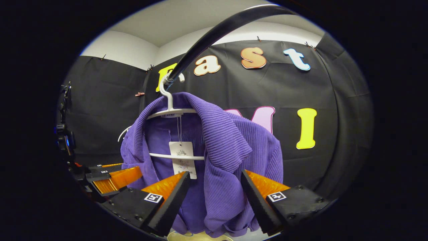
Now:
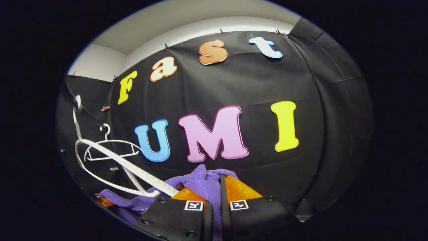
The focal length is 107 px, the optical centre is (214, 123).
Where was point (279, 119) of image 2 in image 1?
[302, 122]
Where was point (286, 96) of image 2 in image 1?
[310, 104]
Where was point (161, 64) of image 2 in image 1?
[204, 61]
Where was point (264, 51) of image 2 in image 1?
[296, 63]
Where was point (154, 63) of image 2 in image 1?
[197, 59]
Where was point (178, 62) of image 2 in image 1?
[221, 62]
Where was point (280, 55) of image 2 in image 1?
[308, 67]
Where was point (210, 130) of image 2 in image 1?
hidden
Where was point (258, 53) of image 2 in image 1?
[291, 64]
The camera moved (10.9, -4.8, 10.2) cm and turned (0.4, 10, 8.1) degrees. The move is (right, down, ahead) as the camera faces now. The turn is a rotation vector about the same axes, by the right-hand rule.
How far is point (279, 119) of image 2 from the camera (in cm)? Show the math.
Match in image 1: (302, 122)
Lens distortion: too large to triangulate
Depth by eye ≈ 46.4 cm
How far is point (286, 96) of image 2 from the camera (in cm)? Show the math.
Match in image 1: (310, 104)
Lens distortion: too large to triangulate
Depth by eye ≈ 46.4 cm
